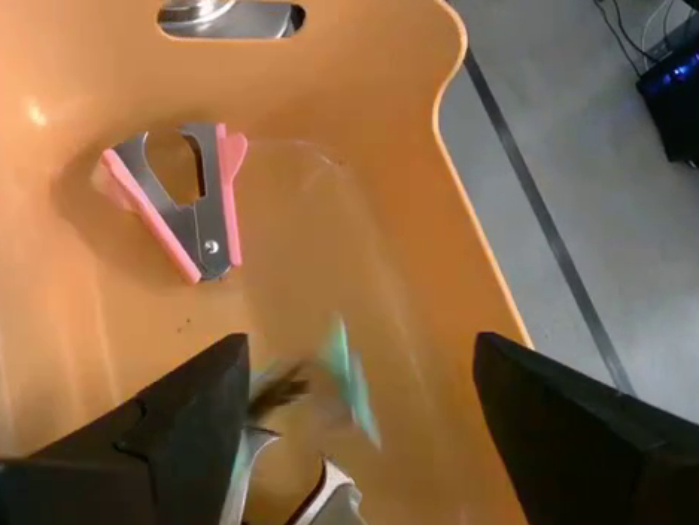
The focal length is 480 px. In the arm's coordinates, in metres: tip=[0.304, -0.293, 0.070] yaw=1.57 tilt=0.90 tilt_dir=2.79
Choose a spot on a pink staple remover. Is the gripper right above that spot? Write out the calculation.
Pink staple remover: at (210, 224)
Where the gripper would land: (271, 409)
Error right in the picture ≈ -0.031 m
Error up in the picture ≈ 0.059 m
Picture right, in the arm's axes = (cos(yaw), sin(yaw)) = (cos(1.57), sin(1.57)) = (0.001, 1.000)
Picture up, in the arm's axes = (-sin(yaw), cos(yaw)) = (-1.000, 0.001)
Move = error right · picture right + error up · picture up = -0.031 · (0.001, 1.000) + 0.059 · (-1.000, 0.001) = (-0.059, -0.031) m
Target = tip + move = (0.304, -0.293) + (-0.059, -0.031) = (0.245, -0.324) m
Distance to move = √((-0.059)² + (-0.031)²) = 0.067 m
Lined up (within 0.02 m)? 0.067 ≥ 0.02, so no
